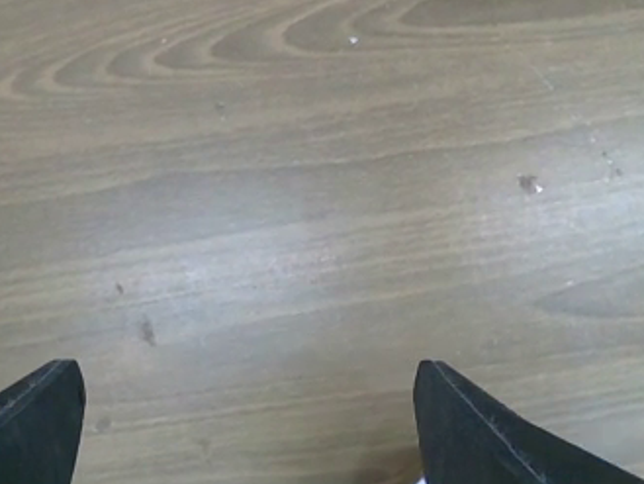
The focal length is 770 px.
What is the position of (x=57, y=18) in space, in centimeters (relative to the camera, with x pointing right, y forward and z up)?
(-13.0, 37.3, 10.9)

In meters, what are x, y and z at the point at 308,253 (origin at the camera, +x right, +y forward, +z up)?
(-0.007, 0.364, -0.006)

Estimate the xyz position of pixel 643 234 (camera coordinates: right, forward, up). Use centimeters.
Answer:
(15.1, 37.0, 0.3)

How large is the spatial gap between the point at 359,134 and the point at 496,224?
7.8 centimetres

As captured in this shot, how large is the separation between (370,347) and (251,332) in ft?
0.185

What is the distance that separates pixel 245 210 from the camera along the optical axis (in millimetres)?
365

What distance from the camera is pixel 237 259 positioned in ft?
1.190

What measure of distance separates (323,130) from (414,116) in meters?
0.044

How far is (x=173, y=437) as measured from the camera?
35.3cm

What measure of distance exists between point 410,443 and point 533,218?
0.121m

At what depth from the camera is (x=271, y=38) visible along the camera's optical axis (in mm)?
375

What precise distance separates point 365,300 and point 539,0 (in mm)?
168

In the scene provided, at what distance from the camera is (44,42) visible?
1.219 ft

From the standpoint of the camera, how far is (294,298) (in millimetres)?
362

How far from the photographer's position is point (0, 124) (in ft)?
1.203

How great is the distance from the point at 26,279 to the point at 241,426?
0.408 feet

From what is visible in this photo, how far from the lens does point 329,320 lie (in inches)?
14.21

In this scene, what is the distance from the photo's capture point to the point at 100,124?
1.208ft
